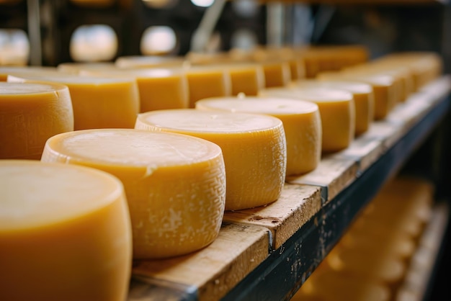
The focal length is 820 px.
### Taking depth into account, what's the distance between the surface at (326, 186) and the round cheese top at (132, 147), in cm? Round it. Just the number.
55

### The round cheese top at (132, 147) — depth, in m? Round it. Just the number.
1.28

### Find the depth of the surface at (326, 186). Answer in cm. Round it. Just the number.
170

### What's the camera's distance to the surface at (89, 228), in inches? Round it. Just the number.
41

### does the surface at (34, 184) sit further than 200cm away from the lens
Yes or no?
no

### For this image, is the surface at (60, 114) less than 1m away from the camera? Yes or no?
no

